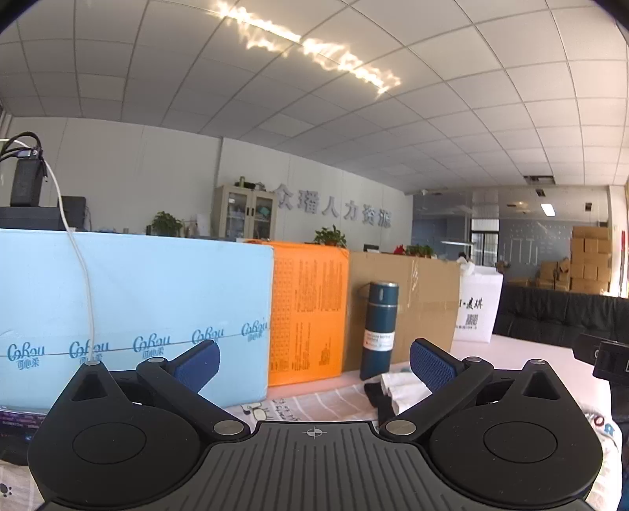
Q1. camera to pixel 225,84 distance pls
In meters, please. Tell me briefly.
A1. Depth: 2.44 metres.

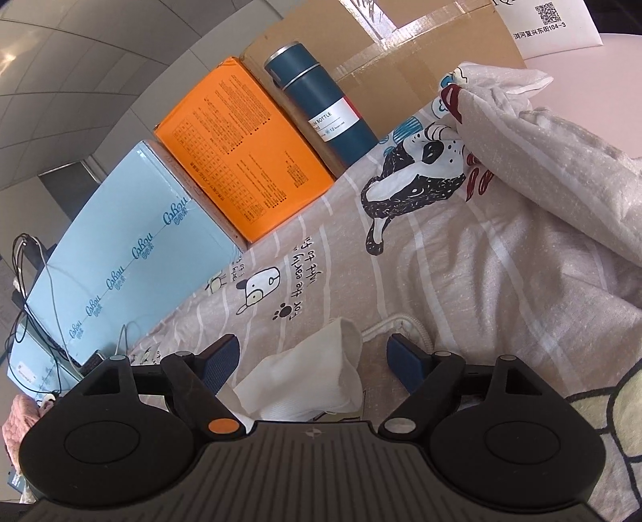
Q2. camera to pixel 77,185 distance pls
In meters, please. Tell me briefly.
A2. Depth: 3.08 metres.

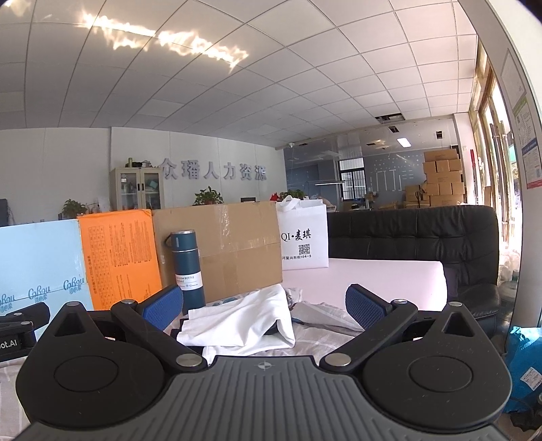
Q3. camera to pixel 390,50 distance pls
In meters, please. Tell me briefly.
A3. Depth: 2.05 metres.

